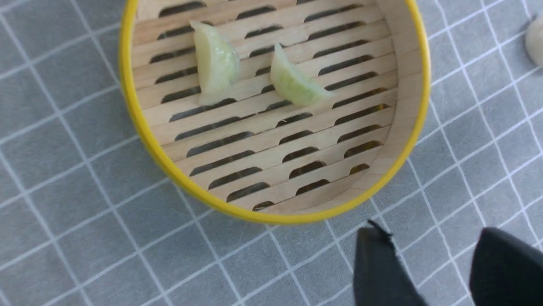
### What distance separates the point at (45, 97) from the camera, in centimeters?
~30.5 cm.

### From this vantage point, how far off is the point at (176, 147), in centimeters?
~30.2 cm.

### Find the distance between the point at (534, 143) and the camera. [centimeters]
~43.6 cm.

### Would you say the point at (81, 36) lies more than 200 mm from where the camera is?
Yes.

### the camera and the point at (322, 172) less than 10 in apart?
No.

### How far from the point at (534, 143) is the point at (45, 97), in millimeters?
~459 mm.

